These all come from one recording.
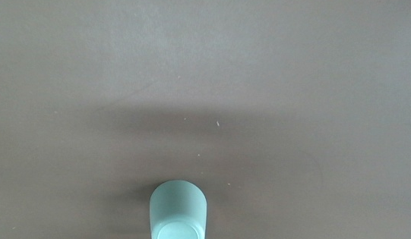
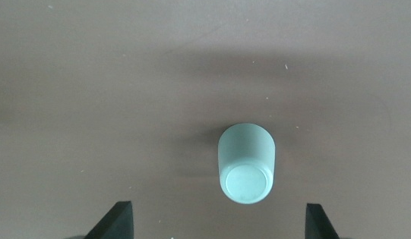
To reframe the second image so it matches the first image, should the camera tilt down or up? up
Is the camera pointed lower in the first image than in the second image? no
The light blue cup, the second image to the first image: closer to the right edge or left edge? left edge
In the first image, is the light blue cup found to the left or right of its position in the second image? left
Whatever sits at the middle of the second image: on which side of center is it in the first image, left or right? left
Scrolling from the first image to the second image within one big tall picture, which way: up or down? down
